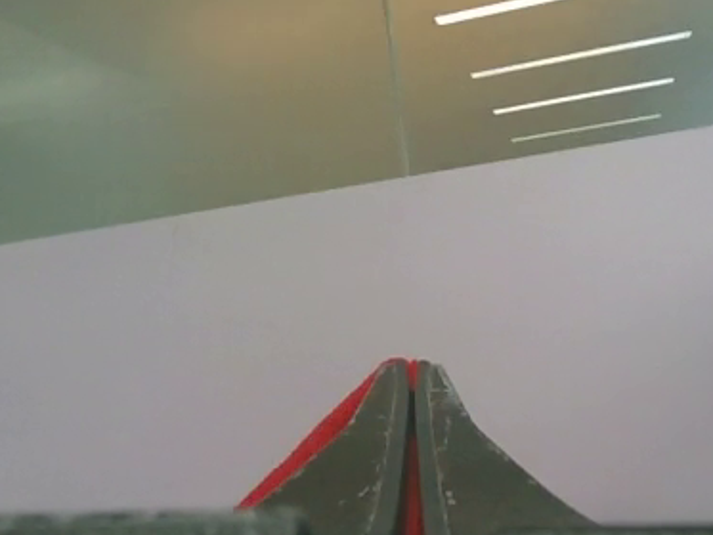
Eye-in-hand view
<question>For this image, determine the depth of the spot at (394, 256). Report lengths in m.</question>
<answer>0.81</answer>
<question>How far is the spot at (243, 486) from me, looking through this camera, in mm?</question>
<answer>846</answer>
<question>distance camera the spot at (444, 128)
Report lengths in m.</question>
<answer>0.89</answer>
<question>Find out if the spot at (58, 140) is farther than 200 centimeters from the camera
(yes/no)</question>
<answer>No</answer>
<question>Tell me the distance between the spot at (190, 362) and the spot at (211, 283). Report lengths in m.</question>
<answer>0.09</answer>
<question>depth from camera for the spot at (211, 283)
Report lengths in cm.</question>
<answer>87</answer>
